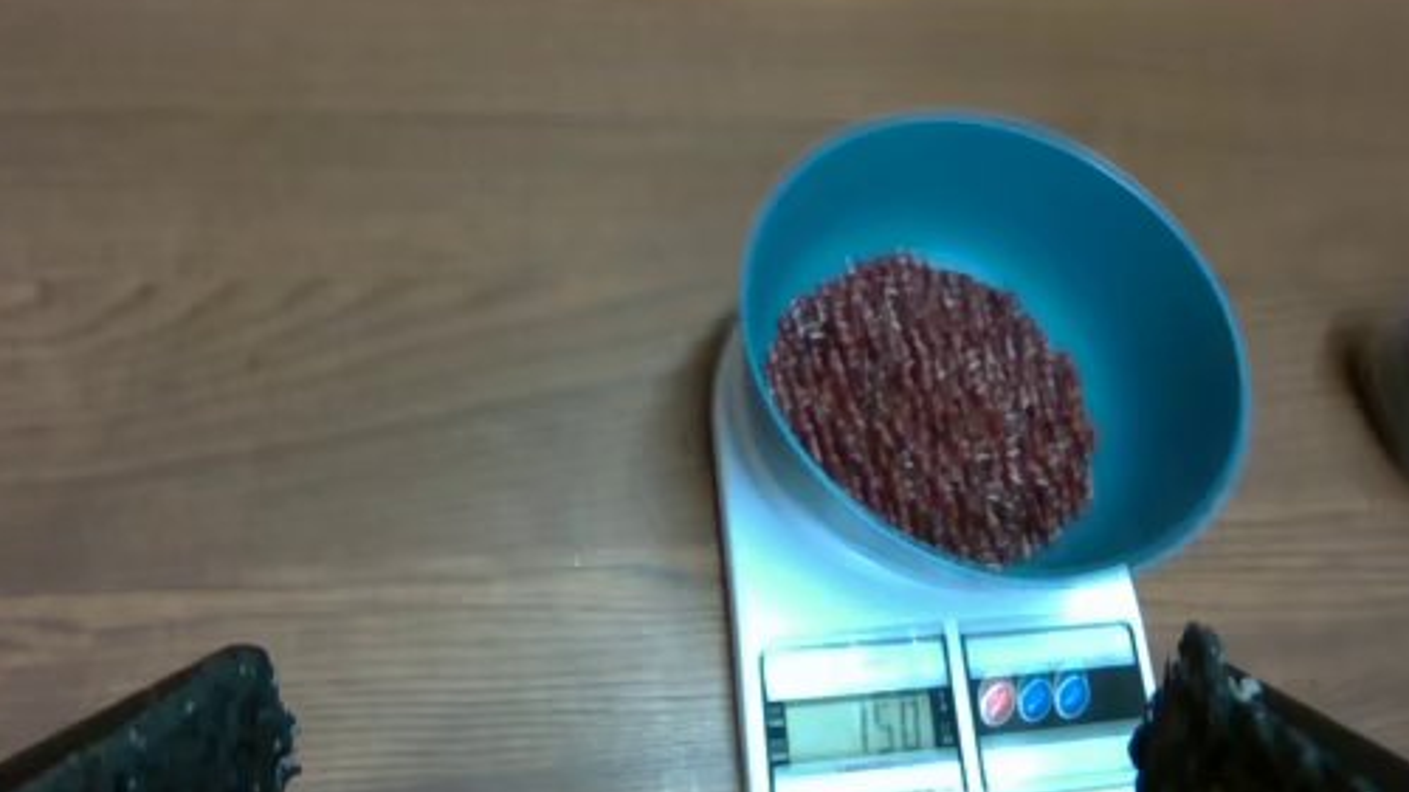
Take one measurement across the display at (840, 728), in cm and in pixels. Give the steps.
Physical size: about 5.1 cm
Edges: (786, 734), (932, 719)
Apparent size = sqrt((932 - 786)^2 + (734 - 719)^2) = 147 px
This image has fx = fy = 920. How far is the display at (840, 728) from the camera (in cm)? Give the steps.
Distance from the camera = focal length * physical size / apparent size = 920 * 5.1 / 147 = 31.9 cm
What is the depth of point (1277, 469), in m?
0.407
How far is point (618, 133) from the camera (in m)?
0.430
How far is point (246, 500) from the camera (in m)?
0.325
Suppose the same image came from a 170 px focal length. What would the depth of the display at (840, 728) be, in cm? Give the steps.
Distance from the camera = focal length * physical size / apparent size = 170 * 5.1 / 147 = 5.9 cm
